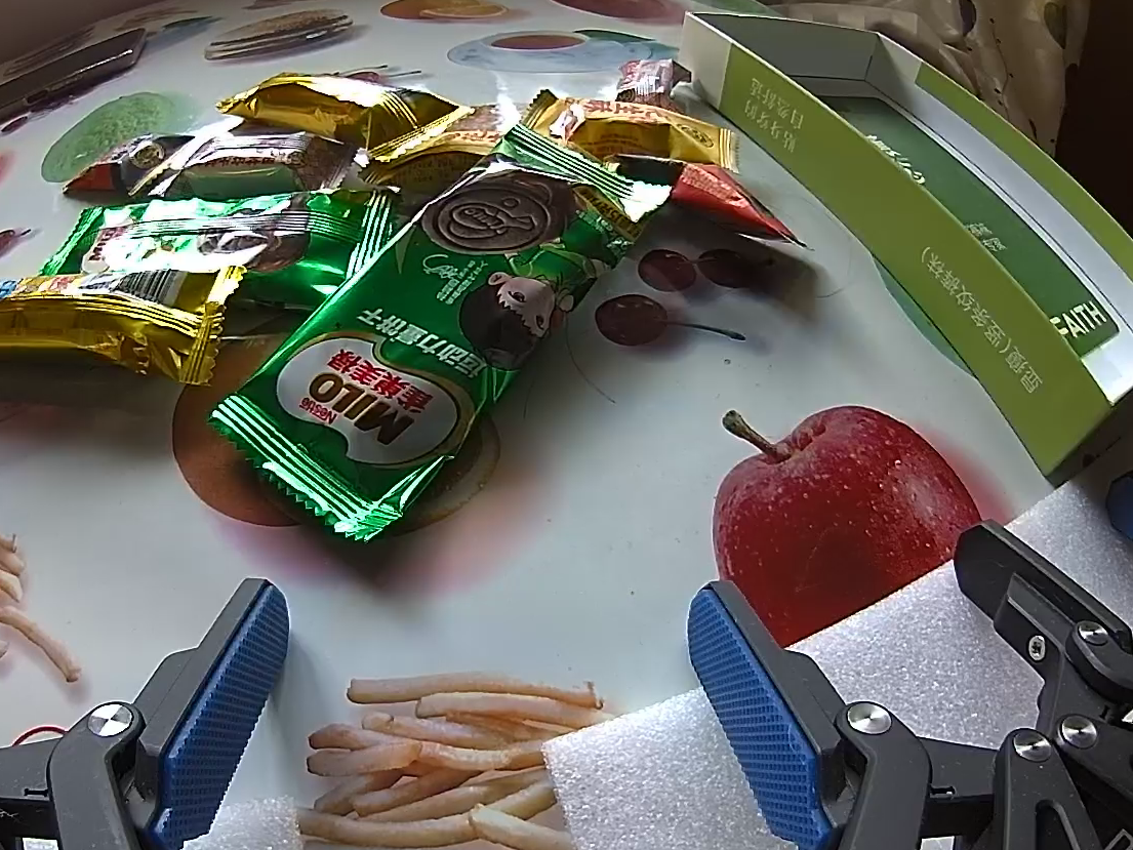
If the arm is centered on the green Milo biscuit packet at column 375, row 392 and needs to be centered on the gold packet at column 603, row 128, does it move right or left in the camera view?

right

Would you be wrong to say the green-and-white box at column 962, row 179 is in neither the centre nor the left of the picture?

no

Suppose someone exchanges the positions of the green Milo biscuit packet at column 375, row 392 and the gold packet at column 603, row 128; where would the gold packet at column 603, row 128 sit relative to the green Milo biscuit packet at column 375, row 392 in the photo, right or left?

left

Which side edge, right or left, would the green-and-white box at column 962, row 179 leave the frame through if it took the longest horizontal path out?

left

